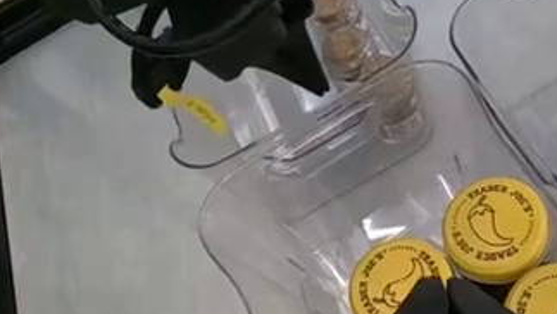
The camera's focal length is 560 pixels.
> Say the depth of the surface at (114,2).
0.272 m
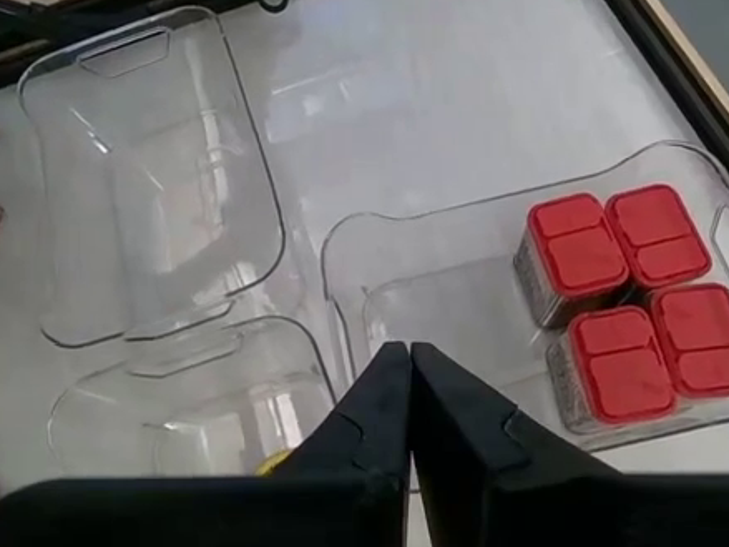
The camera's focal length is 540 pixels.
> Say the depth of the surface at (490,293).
0.428 m
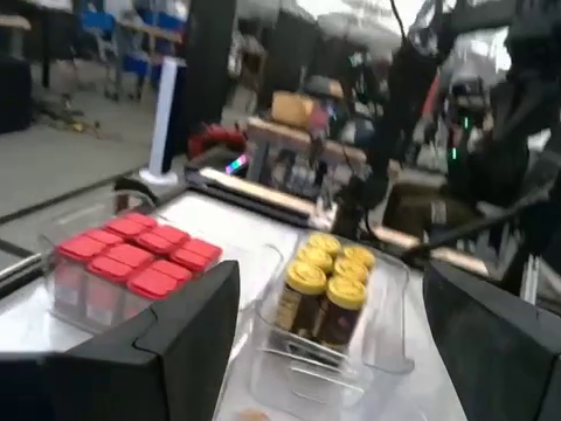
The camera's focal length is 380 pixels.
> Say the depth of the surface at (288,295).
0.453 m
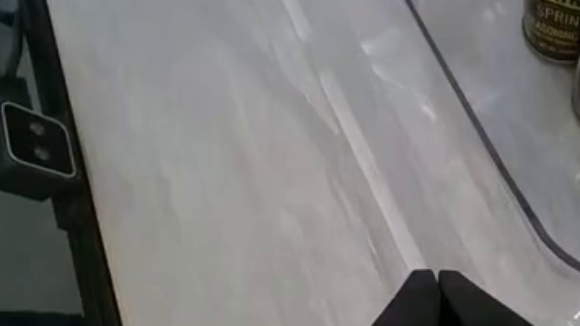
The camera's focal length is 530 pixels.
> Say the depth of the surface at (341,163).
0.298 m
